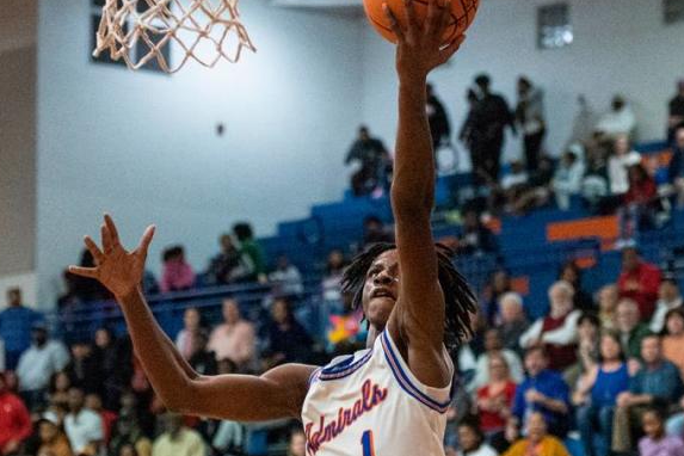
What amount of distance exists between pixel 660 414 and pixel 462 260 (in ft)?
14.4

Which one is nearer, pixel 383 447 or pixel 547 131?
pixel 383 447

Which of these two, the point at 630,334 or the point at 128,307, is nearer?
the point at 128,307

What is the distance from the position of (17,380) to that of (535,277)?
5.02 m

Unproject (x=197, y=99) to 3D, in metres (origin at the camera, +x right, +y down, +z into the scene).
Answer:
(-1.77, -1.57, 21.88)

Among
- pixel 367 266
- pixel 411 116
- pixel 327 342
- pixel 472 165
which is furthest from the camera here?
pixel 472 165

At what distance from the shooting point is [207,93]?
22.0 m

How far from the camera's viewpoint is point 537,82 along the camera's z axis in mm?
22501

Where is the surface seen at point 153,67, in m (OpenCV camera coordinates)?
(-2.26, -1.92, 21.36)

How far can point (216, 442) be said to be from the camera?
49.3 ft

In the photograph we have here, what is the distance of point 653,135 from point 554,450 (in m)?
9.85

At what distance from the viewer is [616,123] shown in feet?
69.1

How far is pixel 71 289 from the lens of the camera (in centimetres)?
1927

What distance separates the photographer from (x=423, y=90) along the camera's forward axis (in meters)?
4.10

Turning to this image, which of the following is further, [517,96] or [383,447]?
[517,96]

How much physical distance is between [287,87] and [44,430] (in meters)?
9.18

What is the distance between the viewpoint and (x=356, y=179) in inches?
855

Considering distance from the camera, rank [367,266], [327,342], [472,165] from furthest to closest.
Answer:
[472,165], [327,342], [367,266]

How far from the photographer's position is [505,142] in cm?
2224

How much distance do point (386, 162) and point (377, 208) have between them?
0.91 m

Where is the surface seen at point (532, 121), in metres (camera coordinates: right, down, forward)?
(2.20, -1.24, 20.77)

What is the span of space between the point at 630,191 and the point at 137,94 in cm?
660

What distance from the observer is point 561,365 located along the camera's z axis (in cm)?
1360
